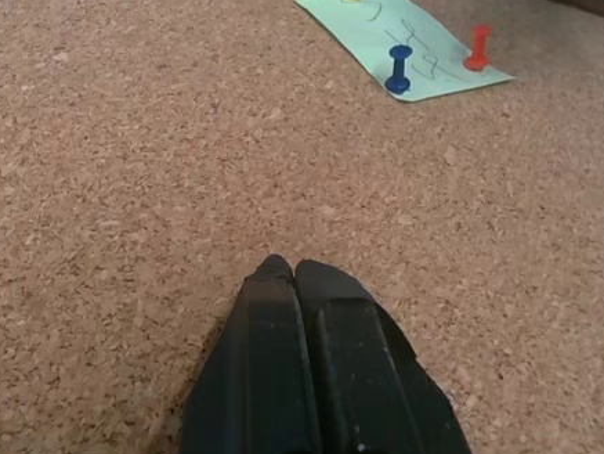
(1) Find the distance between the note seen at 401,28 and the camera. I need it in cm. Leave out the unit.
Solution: 19.9
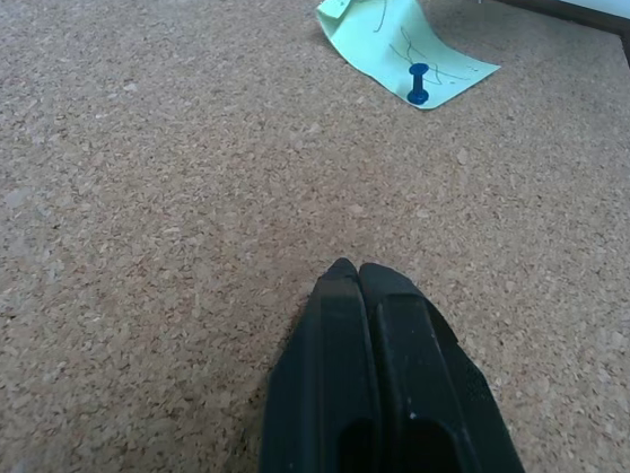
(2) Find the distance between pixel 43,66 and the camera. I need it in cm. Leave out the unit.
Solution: 14.5
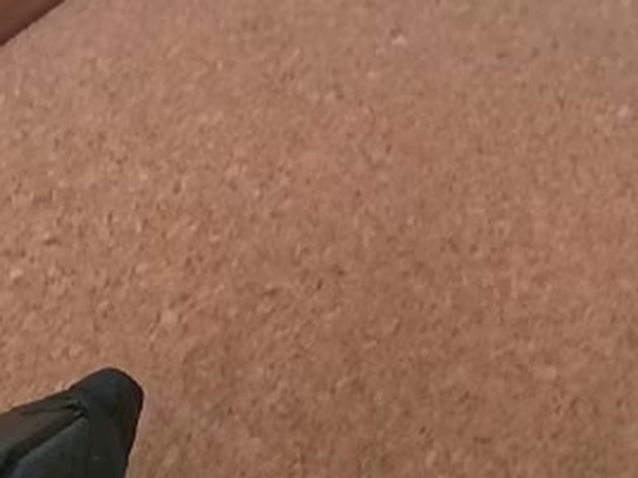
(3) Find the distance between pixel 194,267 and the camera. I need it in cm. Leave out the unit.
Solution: 19.1
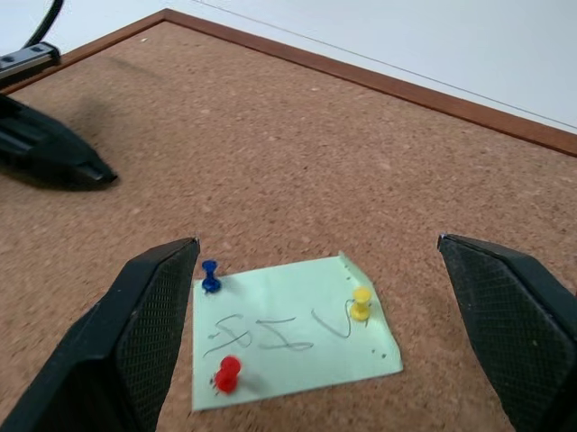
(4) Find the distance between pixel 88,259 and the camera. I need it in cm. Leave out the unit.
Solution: 16.0
